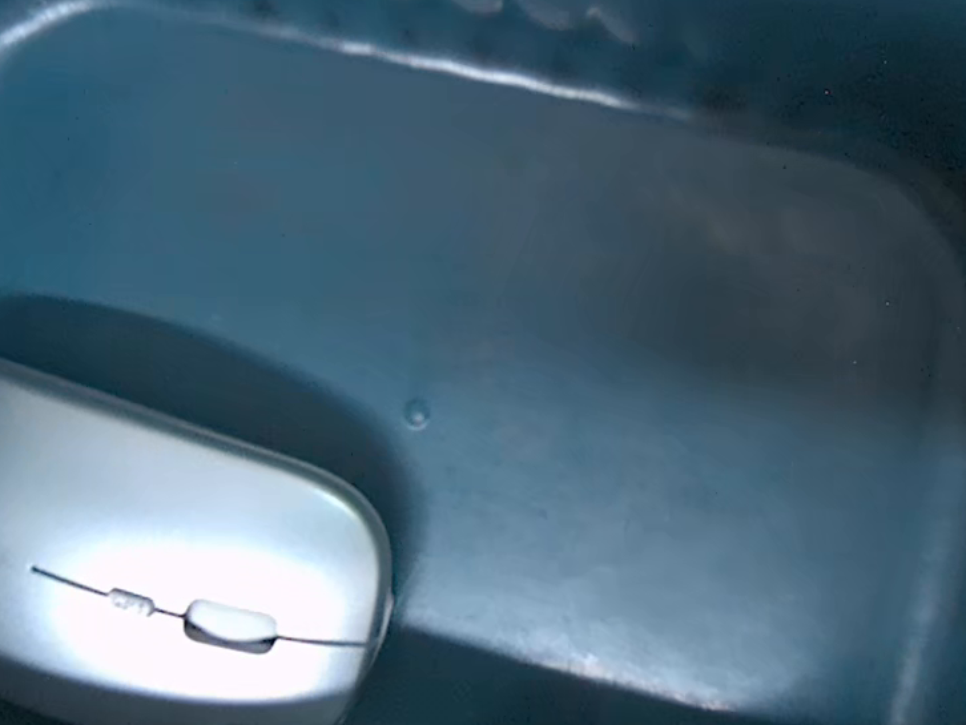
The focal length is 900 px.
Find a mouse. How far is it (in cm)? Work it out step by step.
Position in the image: (147, 576)
Edge pixels: (60, 718), (166, 417)
Apparent size = sqrt((166 - 60)^2 + (718 - 417)^2) = 319 px
True size: about 5.7 cm
Distance from the camera = focal length * true size / apparent size = 900 * 5.7 / 319 = 16.1 cm
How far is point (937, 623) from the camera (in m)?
0.17
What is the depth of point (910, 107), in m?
0.15
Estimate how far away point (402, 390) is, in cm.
18.4
